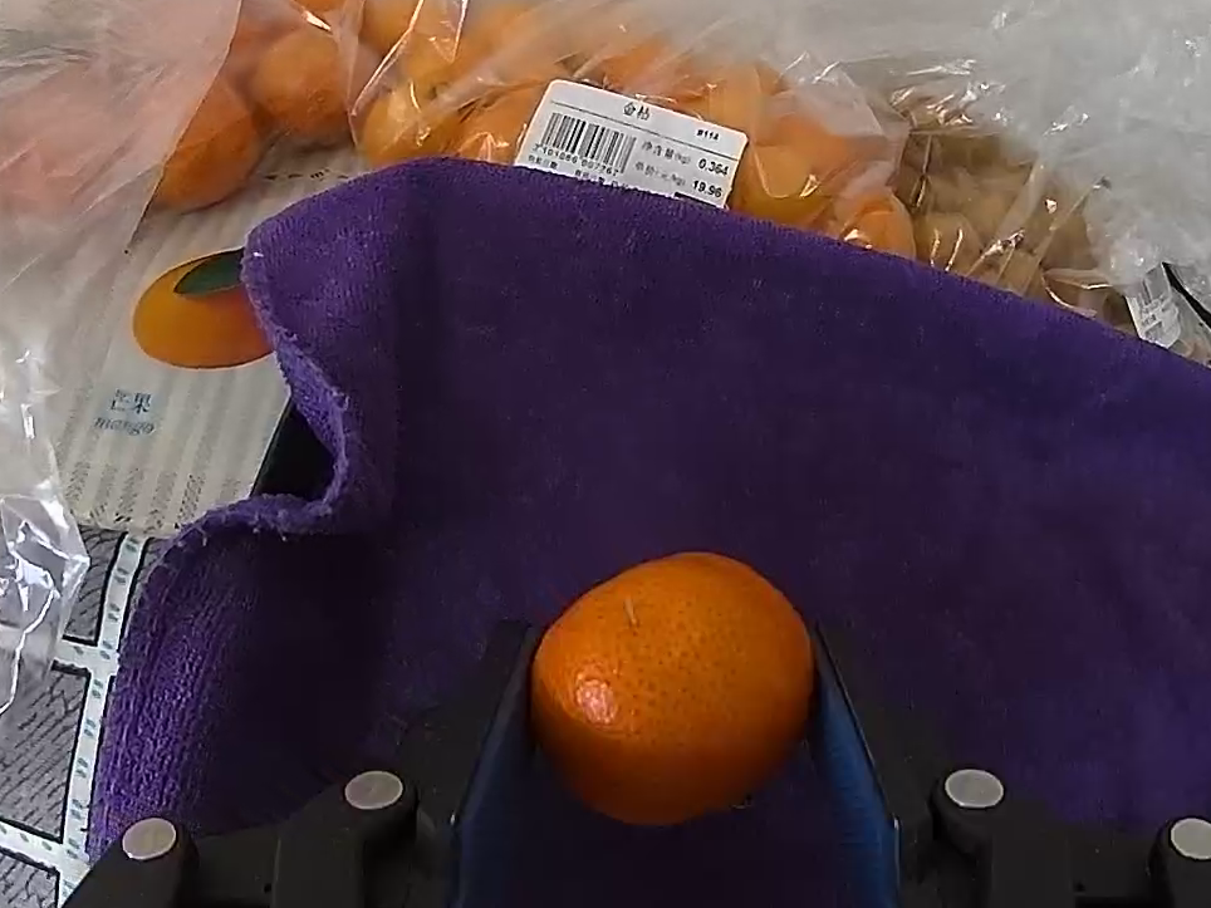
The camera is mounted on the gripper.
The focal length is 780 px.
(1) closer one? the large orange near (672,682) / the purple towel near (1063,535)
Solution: large orange
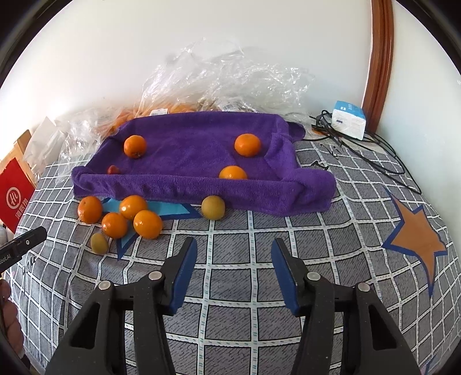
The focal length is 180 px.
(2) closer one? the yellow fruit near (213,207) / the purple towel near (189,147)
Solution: yellow fruit
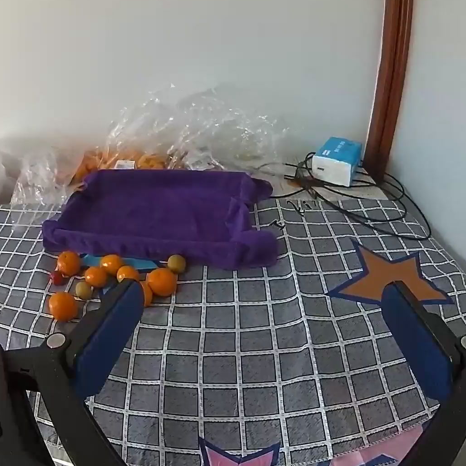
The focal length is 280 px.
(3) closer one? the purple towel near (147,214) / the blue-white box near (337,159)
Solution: purple towel
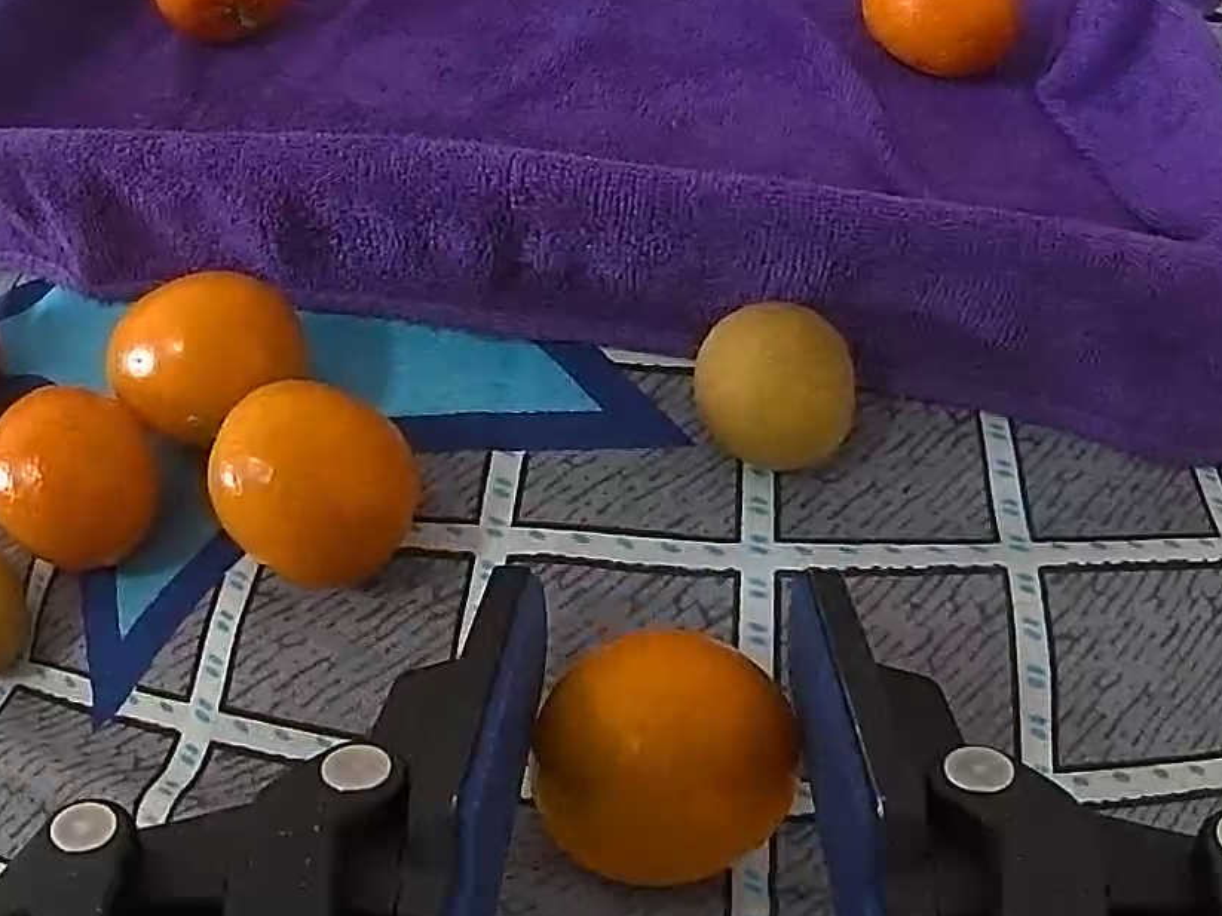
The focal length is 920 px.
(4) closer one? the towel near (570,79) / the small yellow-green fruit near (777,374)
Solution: small yellow-green fruit
